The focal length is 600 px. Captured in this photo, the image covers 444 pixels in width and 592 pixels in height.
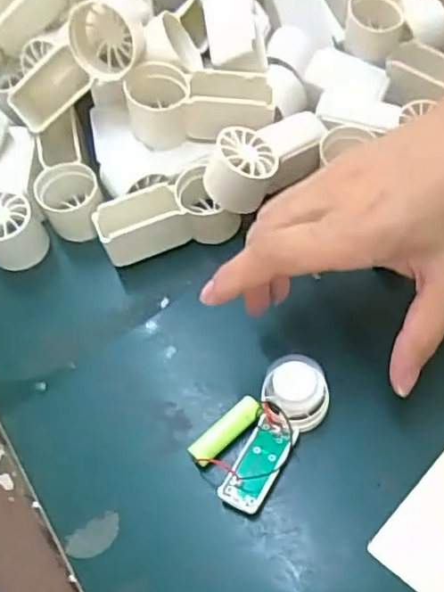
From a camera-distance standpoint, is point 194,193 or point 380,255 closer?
point 380,255

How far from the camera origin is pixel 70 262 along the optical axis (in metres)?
0.443

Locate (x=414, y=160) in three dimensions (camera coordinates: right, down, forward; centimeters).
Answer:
(9.0, -5.9, 29.7)

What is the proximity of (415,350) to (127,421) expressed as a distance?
0.584ft

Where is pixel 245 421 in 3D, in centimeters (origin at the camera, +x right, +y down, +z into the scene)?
(1.3, 7.4, 34.7)

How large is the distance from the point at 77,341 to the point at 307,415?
0.163 meters

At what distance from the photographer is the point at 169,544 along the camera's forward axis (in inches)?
12.85

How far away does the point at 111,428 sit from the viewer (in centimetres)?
37.1

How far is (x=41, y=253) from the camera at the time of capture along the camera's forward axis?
443 millimetres

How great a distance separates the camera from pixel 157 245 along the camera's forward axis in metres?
0.423

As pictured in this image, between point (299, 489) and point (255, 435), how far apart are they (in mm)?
40

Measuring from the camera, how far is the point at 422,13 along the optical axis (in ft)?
1.565

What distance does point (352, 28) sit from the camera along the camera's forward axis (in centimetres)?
46.7

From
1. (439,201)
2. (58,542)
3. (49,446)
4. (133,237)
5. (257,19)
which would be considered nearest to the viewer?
(439,201)

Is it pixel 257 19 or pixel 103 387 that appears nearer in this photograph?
pixel 103 387

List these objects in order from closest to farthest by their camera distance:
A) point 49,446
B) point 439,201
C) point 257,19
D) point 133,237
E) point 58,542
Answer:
point 439,201 < point 58,542 < point 49,446 < point 133,237 < point 257,19

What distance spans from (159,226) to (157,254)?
1.06 inches

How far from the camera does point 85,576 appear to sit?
0.321 metres

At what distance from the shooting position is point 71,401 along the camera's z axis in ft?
1.267

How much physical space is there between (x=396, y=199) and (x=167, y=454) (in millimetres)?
189

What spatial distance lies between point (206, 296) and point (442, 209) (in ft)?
0.401

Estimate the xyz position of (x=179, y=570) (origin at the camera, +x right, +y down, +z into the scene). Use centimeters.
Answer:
(-2.5, 15.3, 31.8)
